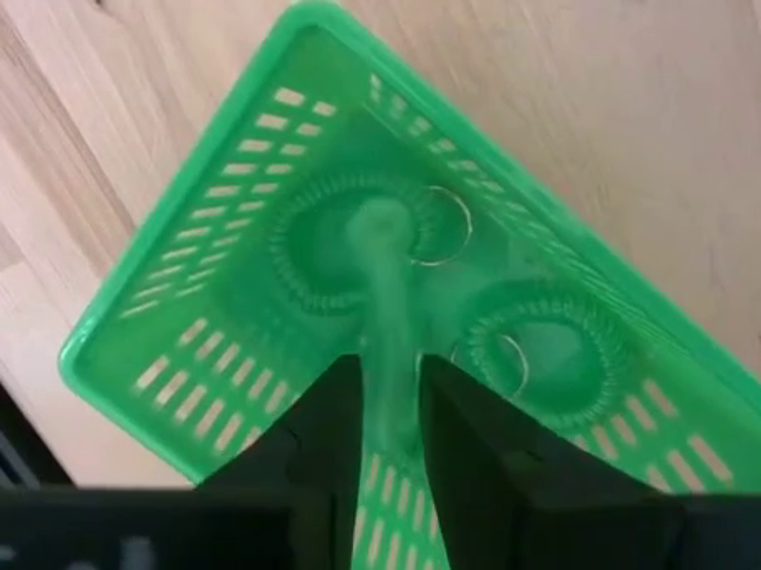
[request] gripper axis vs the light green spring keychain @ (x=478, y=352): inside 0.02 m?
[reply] No.
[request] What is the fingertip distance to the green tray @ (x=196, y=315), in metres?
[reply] 0.080 m, roughly.
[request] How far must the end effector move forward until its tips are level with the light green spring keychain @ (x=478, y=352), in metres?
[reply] Roughly 0.054 m ahead of the tips.
